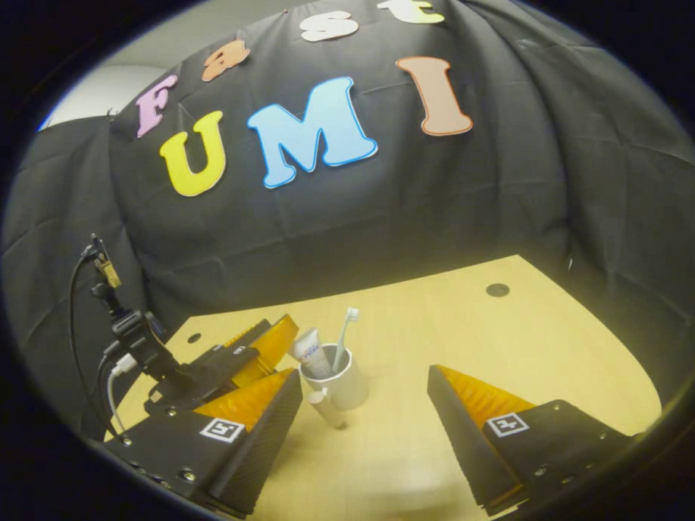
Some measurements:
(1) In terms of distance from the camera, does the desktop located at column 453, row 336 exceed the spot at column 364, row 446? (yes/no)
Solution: yes
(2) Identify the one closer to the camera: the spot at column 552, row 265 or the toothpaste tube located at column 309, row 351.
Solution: toothpaste tube located at column 309, row 351
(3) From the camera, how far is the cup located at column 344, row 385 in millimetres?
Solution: 246
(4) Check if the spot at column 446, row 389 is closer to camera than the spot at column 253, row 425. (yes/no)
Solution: no
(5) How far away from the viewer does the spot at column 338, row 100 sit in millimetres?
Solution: 526
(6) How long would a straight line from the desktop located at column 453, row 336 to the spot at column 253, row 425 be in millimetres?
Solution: 364
